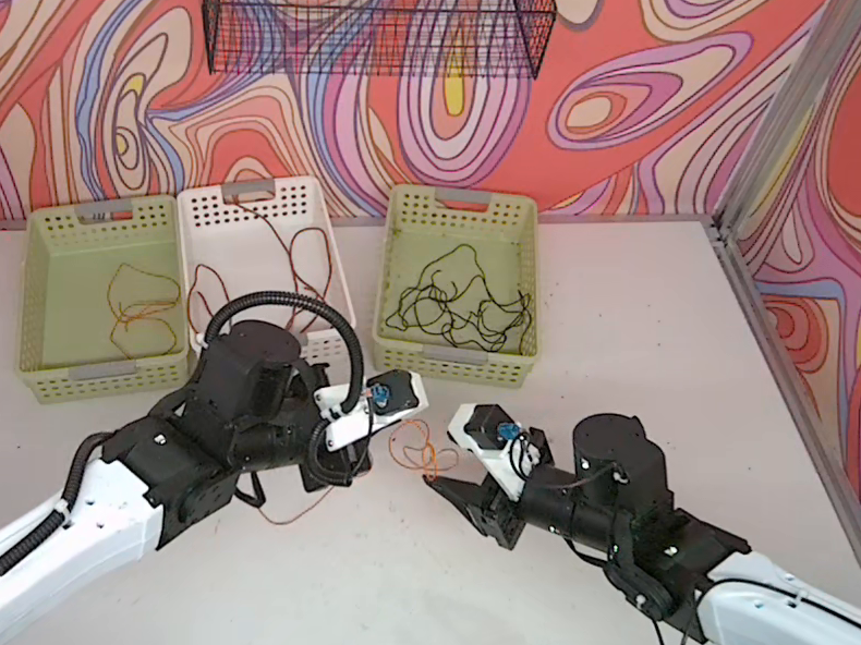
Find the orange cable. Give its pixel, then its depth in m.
(146, 318), 1.097 m
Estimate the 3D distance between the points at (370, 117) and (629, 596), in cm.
74.1
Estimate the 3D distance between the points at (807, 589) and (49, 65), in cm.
100.8
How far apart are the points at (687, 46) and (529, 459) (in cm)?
66.6
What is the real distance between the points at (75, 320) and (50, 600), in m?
0.64
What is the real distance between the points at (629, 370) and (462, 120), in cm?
42.1
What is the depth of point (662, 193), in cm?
127.3
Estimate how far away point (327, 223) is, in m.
1.13
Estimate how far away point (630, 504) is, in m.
0.63
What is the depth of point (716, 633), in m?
0.58
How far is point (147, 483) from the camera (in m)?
0.54
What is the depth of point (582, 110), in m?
1.15
